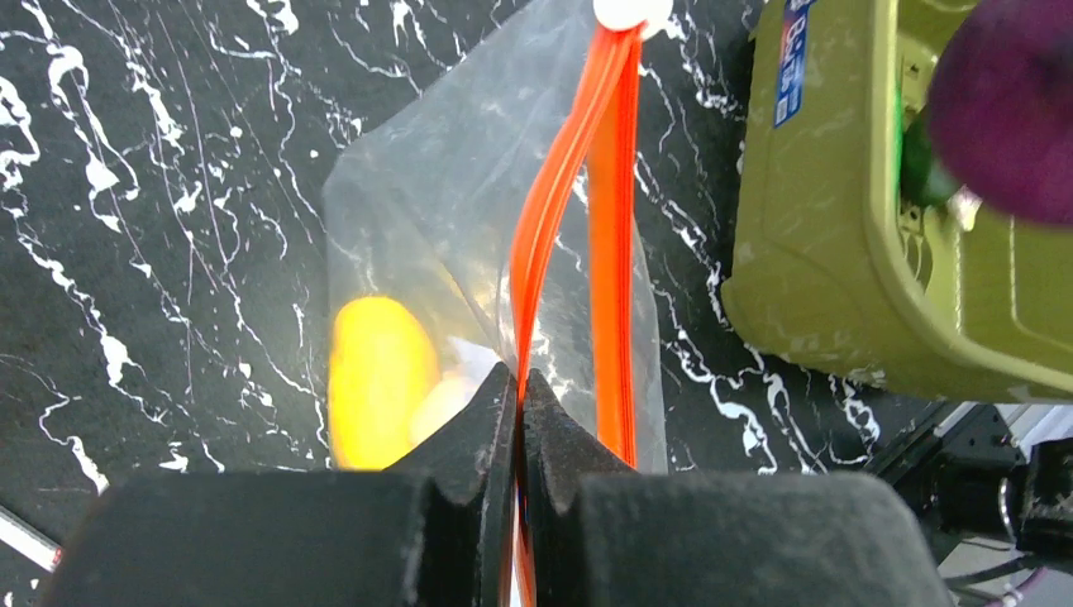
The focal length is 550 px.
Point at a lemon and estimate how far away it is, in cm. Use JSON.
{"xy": [381, 366], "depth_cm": 29.9}
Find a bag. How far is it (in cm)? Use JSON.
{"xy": [463, 275], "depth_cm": 36.7}
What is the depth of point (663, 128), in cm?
44.9
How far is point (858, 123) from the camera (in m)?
0.311
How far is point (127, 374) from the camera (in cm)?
30.6
